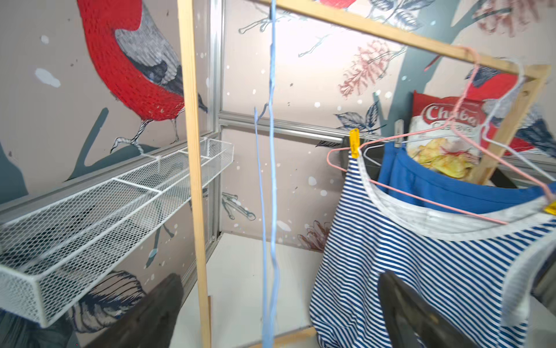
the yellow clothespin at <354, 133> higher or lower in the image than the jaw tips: Higher.
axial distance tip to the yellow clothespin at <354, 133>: 32 cm.
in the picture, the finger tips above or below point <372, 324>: Above.
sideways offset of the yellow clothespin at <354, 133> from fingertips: 16 cm right.
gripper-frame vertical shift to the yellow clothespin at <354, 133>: 3 cm down.
